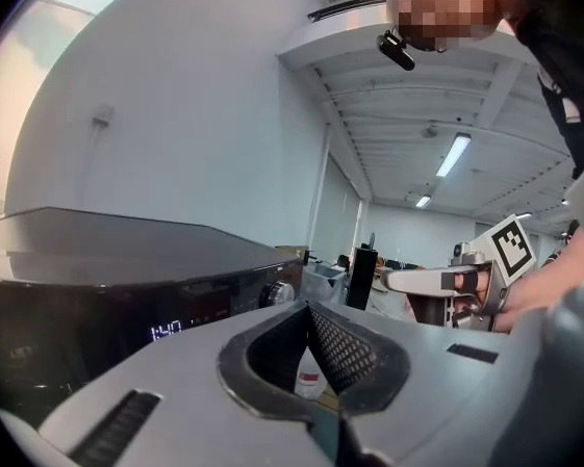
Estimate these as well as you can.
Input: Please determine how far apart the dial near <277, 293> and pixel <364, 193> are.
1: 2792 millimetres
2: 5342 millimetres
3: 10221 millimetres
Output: 2
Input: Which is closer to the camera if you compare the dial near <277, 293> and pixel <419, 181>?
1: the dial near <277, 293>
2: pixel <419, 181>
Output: 1
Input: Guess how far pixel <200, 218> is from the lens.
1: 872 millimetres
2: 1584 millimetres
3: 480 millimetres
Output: 1
